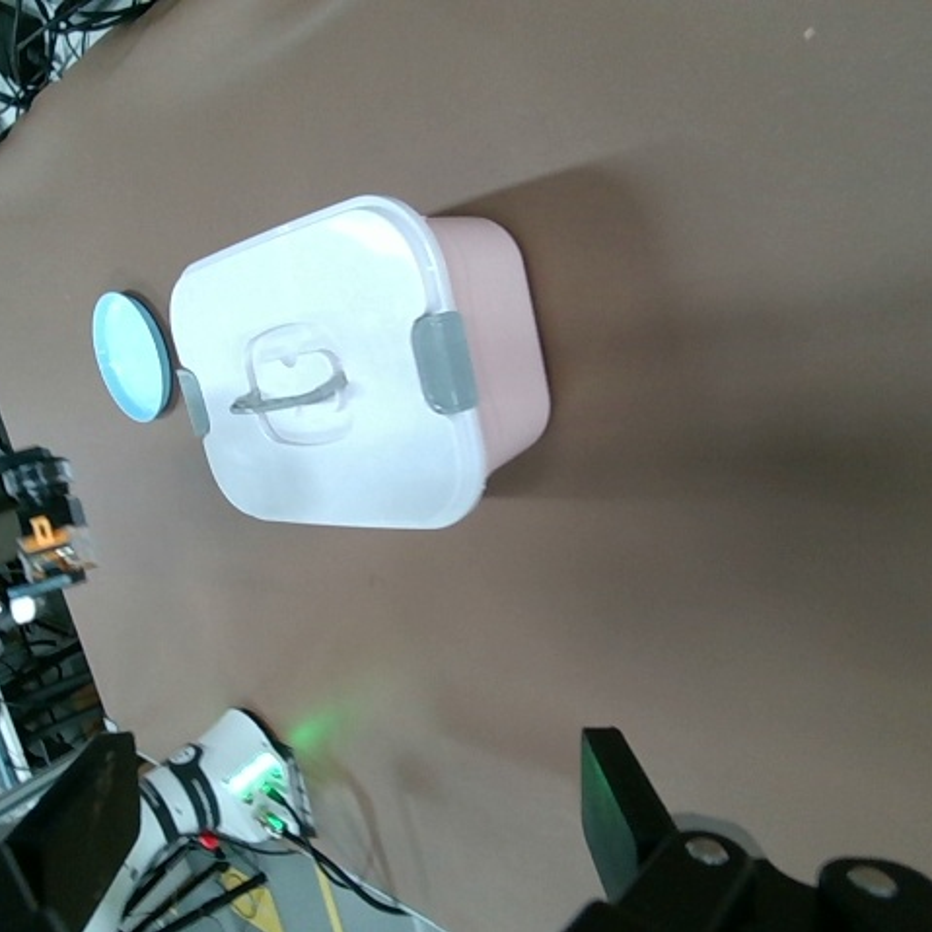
**Question:** How far does the arm still need to advance before the fingertips are even with the box lid at x=320, y=335 (millimetres)? A rough figure will do. Use a full sentence.
**Answer:** Along the tool axis, the box lid at x=320, y=335 sits beyond the tool tip by 416 mm.

**Question:** how far sideways is the box lid at x=320, y=335 from the tool tip
Measure in millimetres. A rough figure will do. Use a full sentence.
**Answer:** Centering the tool tip on the box lid at x=320, y=335 calls for a sideways translation of 52 mm left.

